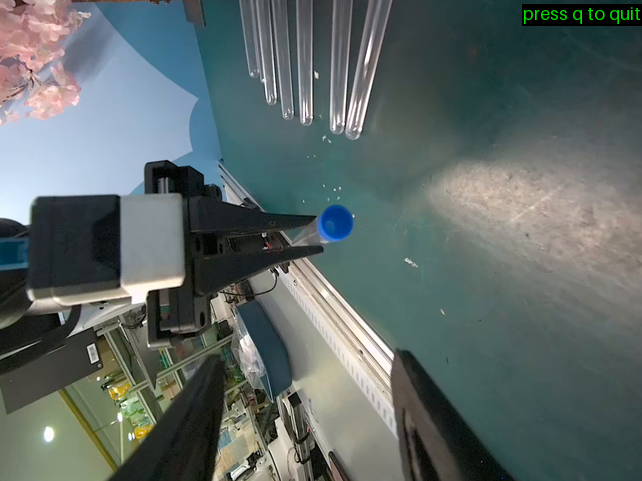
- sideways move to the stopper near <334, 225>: Right 1.8 centimetres.
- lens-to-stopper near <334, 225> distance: 17.9 centimetres.
